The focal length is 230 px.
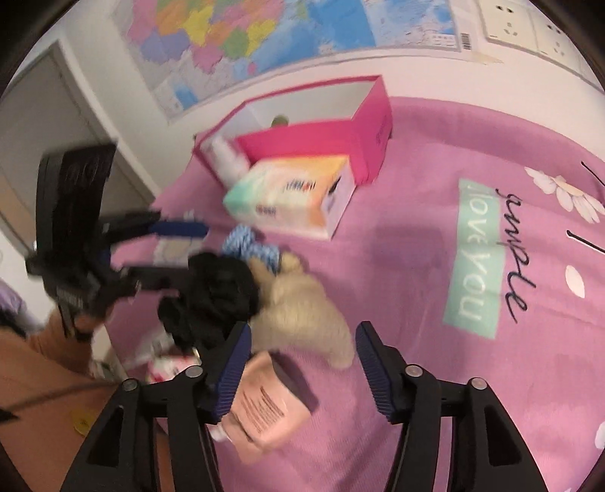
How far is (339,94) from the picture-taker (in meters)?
0.309

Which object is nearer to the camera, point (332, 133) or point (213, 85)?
point (332, 133)

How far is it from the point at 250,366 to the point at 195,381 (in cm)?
11.3

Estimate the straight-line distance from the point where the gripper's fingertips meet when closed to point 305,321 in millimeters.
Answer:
10

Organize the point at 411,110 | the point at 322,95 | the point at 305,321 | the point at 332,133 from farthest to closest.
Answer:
1. the point at 322,95
2. the point at 411,110
3. the point at 332,133
4. the point at 305,321

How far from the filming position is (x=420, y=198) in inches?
8.74

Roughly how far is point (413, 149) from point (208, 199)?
1.149 ft

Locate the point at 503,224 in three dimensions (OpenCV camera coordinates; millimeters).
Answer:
(197, -41, 166)

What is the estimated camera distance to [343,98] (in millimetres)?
314

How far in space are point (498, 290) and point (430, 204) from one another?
0.112m

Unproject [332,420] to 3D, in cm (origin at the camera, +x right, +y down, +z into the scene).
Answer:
(2.0, 10.8, 13.8)

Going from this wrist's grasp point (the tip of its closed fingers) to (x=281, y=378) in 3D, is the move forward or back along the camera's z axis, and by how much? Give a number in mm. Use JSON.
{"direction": "forward", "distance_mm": 25}

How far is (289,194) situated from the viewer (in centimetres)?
21.2

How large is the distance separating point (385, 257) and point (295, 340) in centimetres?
11.1

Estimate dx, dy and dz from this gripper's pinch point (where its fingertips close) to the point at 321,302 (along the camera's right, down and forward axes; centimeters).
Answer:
(1.0, -1.3, 2.1)

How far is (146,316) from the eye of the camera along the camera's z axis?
269 millimetres

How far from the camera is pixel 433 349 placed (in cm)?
14.2

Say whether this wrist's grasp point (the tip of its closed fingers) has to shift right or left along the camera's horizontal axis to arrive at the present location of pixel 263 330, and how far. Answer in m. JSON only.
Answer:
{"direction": "left", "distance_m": 0.026}

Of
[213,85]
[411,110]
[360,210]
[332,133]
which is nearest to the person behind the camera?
[332,133]

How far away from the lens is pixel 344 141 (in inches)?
8.50

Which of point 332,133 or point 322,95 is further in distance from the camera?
point 322,95

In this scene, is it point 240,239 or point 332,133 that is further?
point 240,239

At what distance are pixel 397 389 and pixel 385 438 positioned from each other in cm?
9.2

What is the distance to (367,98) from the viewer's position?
0.686 feet

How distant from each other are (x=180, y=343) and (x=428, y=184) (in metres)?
0.302

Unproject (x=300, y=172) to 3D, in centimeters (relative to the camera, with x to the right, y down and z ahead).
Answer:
(-0.4, -9.6, 22.5)

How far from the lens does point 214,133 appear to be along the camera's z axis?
13.75 inches
